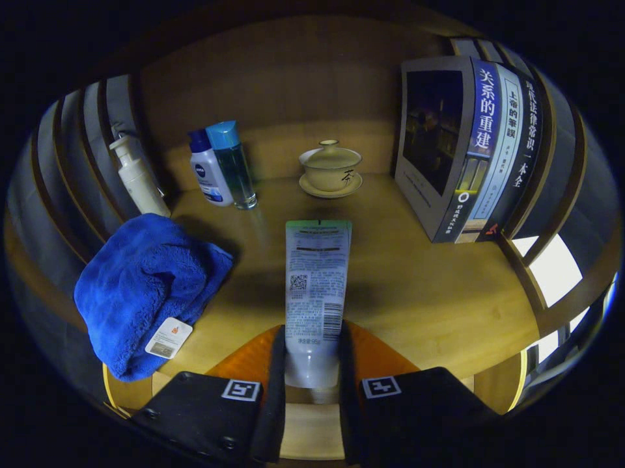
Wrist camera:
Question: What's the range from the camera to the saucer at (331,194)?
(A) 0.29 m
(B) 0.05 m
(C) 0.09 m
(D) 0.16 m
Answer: A

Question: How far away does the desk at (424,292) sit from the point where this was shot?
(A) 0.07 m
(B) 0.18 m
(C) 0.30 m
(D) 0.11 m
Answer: B

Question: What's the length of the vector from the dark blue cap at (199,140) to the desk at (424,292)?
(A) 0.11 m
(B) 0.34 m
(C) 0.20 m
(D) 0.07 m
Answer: B

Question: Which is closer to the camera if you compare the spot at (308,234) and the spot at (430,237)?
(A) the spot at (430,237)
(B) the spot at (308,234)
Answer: B

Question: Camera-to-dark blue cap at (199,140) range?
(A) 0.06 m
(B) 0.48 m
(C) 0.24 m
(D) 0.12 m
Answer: C

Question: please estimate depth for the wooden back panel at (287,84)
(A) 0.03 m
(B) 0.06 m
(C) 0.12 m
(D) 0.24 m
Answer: D

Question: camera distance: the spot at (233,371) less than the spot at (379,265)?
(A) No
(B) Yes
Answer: B

